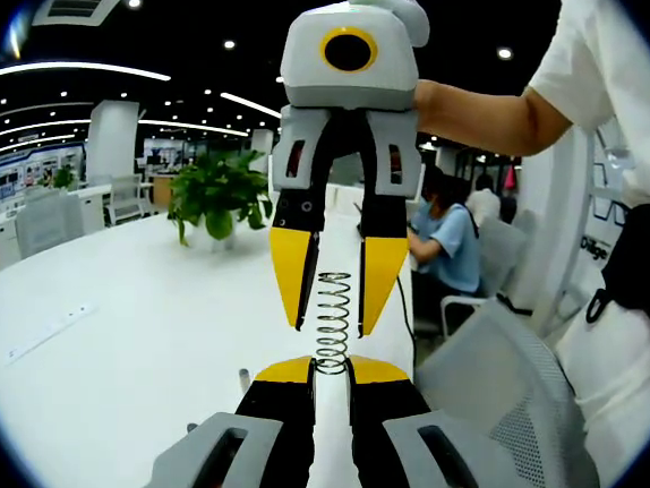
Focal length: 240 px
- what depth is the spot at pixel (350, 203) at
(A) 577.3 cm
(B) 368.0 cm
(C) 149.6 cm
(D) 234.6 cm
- C
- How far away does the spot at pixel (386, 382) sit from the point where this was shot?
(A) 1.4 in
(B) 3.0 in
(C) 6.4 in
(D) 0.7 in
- B
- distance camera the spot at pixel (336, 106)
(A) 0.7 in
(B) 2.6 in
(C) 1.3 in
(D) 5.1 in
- D
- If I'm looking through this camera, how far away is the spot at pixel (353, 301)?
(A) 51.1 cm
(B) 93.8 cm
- A
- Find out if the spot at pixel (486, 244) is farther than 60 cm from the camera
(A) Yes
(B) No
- A
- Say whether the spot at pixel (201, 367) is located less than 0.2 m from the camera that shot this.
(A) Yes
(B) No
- B
